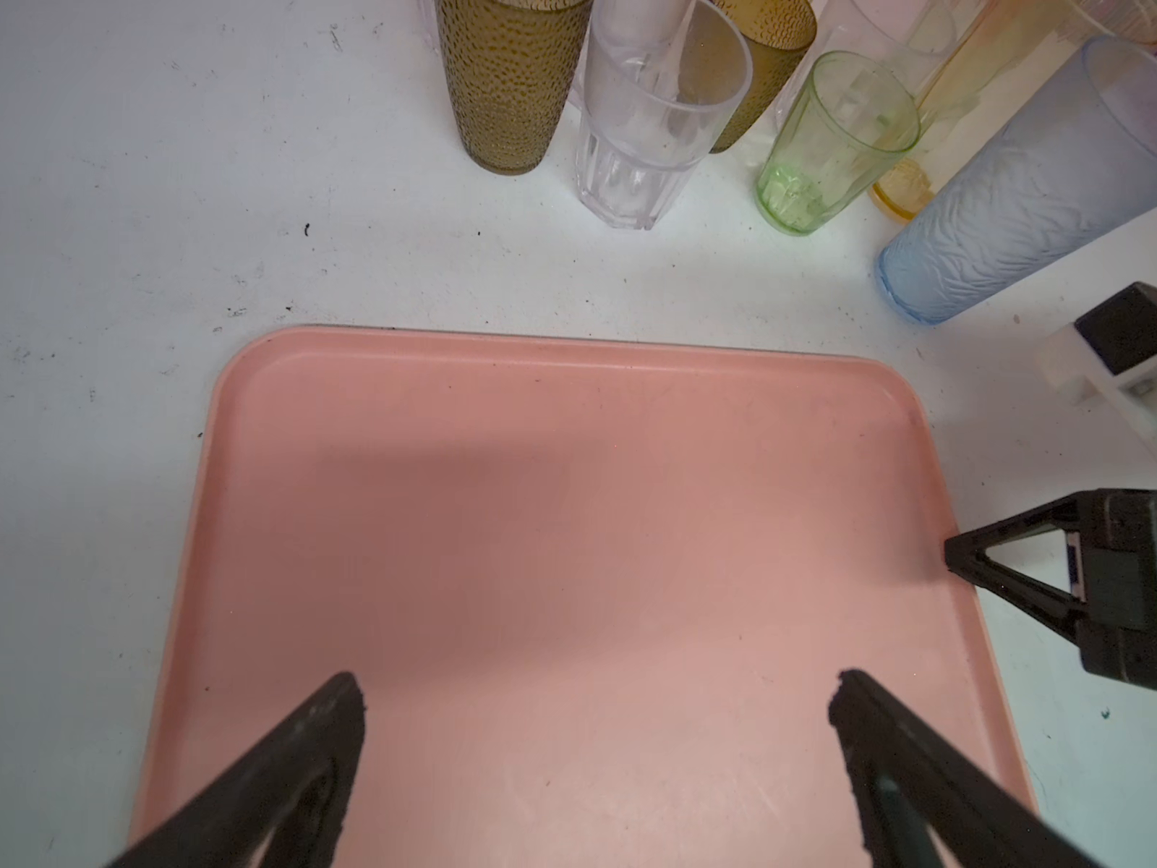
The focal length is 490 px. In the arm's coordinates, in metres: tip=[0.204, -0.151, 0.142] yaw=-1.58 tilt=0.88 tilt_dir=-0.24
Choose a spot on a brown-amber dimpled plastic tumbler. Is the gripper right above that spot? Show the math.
Brown-amber dimpled plastic tumbler: at (509, 43)
Going straight down, the gripper lands at: (514, 668)
Gap right in the image ≈ -0.026 m
Gap up in the image ≈ 0.246 m
Image right, in the arm's axes = (cos(yaw), sin(yaw)) = (cos(-1.58), sin(-1.58)) = (-0.009, -1.000)
Image up, in the arm's axes = (-sin(yaw), cos(yaw)) = (1.000, -0.009)
Move = gap right × image right + gap up × image up = -0.026 × (-0.009, -1.000) + 0.246 × (1.000, -0.009) = (0.246, 0.024) m
New position = tip + move = (0.204, -0.151) + (0.246, 0.024) = (0.450, -0.127) m
Length of the move = √(0.246² + 0.024²) = 0.247 m
Lined up (within 0.02 m)? 0.247 ≥ 0.02, so no
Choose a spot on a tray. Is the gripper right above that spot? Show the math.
Tray: at (596, 547)
Going straight down, the gripper lands at: (514, 668)
Gap right in the image ≈ 0.037 m
Gap up in the image ≈ 0.050 m
Image right, in the arm's axes = (cos(yaw), sin(yaw)) = (cos(-1.58), sin(-1.58)) = (-0.009, -1.000)
Image up, in the arm's axes = (-sin(yaw), cos(yaw)) = (1.000, -0.009)
Move = gap right × image right + gap up × image up = 0.037 × (-0.009, -1.000) + 0.050 × (1.000, -0.009) = (0.050, -0.037) m
New position = tip + move = (0.204, -0.151) + (0.050, -0.037) = (0.254, -0.188) m
Length of the move = √(0.050² + (-0.037)²) = 0.062 m
Lined up (within 0.02 m)? 0.062 ≥ 0.02, so no
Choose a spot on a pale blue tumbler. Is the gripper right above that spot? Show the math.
Pale blue tumbler: at (1111, 142)
Going straight down, the gripper lands at: (514, 668)
Gap right in the image ≈ 0.237 m
Gap up in the image ≈ 0.202 m
Image right, in the arm's axes = (cos(yaw), sin(yaw)) = (cos(-1.58), sin(-1.58)) = (-0.009, -1.000)
Image up, in the arm's axes = (-sin(yaw), cos(yaw)) = (1.000, -0.009)
Move = gap right × image right + gap up × image up = 0.237 × (-0.009, -1.000) + 0.202 × (1.000, -0.009) = (0.200, -0.239) m
New position = tip + move = (0.204, -0.151) + (0.200, -0.239) = (0.404, -0.390) m
Length of the move = √(0.200² + (-0.239)²) = 0.312 m
Lined up (within 0.02 m)? 0.312 ≥ 0.02, so no
